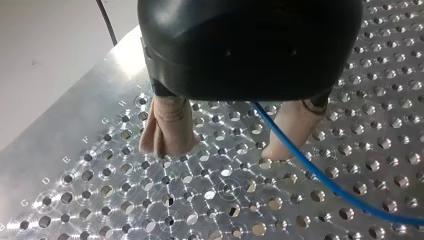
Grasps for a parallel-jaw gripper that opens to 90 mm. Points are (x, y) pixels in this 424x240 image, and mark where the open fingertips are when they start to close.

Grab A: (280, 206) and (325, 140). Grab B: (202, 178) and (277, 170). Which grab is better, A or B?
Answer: A

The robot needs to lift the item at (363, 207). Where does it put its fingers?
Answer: [[272, 174], [417, 207]]

